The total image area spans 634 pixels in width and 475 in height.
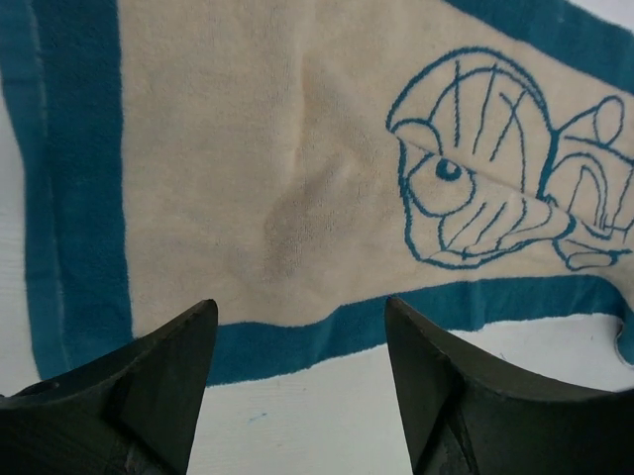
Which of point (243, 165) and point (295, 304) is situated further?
point (295, 304)

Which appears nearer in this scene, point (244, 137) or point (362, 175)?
point (244, 137)

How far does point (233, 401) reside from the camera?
0.289m

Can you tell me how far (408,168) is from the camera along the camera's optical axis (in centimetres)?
29.5

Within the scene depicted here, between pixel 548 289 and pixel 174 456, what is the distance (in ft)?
1.295

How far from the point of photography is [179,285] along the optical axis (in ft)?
0.830

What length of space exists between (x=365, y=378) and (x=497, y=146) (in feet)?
0.742

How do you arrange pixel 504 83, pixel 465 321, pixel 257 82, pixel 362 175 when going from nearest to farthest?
pixel 257 82 → pixel 362 175 → pixel 504 83 → pixel 465 321

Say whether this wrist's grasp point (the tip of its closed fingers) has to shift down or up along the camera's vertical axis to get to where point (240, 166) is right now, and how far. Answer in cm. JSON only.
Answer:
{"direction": "up", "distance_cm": 7.2}

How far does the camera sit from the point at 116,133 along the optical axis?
0.716 feet

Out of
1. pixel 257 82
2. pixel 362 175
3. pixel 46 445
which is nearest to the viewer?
pixel 46 445

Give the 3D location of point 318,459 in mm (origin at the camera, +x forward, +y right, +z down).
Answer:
(334, -4, 191)

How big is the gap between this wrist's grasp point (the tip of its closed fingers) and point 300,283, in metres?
0.138

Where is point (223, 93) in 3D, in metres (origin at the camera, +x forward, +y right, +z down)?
(0.234, -0.061, -0.090)

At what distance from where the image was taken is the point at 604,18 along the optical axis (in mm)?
331

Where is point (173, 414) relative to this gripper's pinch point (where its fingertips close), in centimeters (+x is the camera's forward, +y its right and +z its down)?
(-4.7, -3.1, 2.2)

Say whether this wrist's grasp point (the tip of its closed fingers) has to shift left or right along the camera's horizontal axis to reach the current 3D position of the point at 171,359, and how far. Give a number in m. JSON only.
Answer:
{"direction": "left", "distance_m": 0.032}

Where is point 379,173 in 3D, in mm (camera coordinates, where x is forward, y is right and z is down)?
(287, 42, -50)

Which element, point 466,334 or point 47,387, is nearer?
point 47,387

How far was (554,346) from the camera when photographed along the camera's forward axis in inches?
16.49

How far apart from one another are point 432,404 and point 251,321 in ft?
0.664

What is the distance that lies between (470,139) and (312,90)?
0.138 meters

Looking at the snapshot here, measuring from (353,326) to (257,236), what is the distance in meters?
0.111

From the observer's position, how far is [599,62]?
341mm

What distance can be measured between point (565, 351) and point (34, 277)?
1.630ft

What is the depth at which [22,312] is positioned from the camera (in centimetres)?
22.3

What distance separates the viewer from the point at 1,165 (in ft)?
0.665
